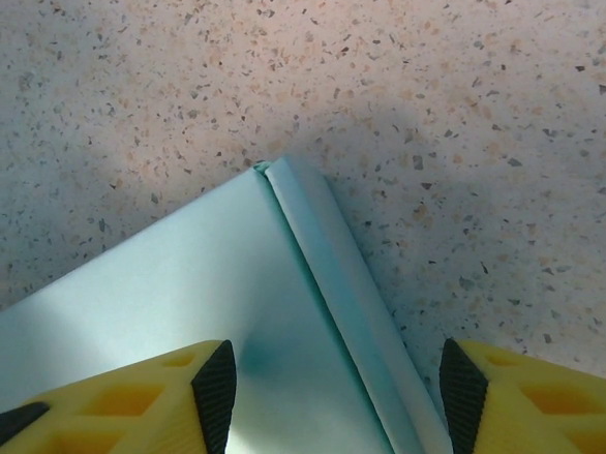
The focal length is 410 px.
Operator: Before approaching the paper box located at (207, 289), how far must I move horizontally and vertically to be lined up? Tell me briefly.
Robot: Move 3.3 cm left and 0.9 cm up.
